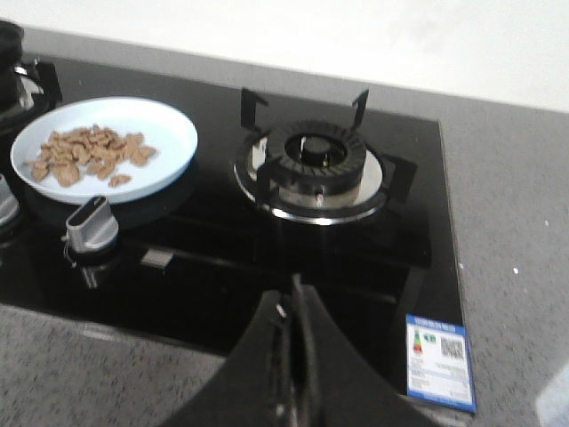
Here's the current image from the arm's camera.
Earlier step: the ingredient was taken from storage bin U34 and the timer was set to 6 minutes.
Q1. Quick check: how far is the energy sticker at (440,361) from pixel (440,184)?
A1. 23.2 cm

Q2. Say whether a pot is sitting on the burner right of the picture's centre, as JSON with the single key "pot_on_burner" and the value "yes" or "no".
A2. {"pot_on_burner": "no"}

Q3. Which of these two is further from the camera: pixel (119,166), pixel (84,304)?
A3. pixel (119,166)

Q4. which is nearer, pixel (440,184) or pixel (59,28)
A4. pixel (440,184)

Q5. When you look at this photo, can you tell me which of the two, pixel (504,216) or the energy sticker at (440,361), is positioned farther away from the camera that took it?
A5. pixel (504,216)

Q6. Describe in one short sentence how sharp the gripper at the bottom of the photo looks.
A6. The gripper at the bottom looks dark and blurry.

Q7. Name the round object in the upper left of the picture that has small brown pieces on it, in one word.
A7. Plate

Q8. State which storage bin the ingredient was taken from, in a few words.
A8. Storage bin U34

